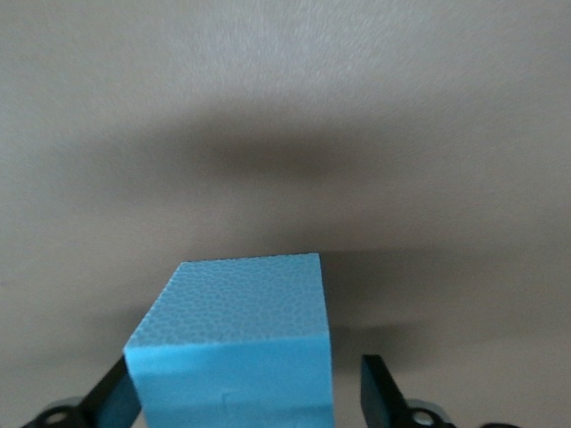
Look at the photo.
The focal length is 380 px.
Based on this photo, what's the distance between pixel <311, 146> and pixel <370, 159>?
A. 0.040 m
B. 0.023 m
B. 0.023 m
does pixel <311, 146> sit further than 0.064 m away from the lens
A. Yes
B. No
A. Yes
What's the depth of pixel <398, 215> in this frame?
A. 0.151 m
B. 0.318 m
C. 0.672 m
D. 1.418 m
A. 0.151 m
For this image, determine the depth of pixel <561, 127>.
A. 0.092 m
B. 0.139 m
B. 0.139 m
Is pixel <54, 352> or is pixel <380, 138> the farther one from the camera?
A. pixel <54, 352>
B. pixel <380, 138>
A. pixel <54, 352>
Estimate depth: pixel <322, 169>.
A. 0.290 m
B. 0.577 m
C. 0.145 m
C. 0.145 m
What distance is pixel <370, 159> from the camera at?
A. 0.216 m
B. 0.144 m
B. 0.144 m
Estimate how far pixel <380, 138> lies from pixel <561, 127> in the physical scene.
A. 0.065 m
B. 0.045 m
C. 0.095 m
A. 0.065 m
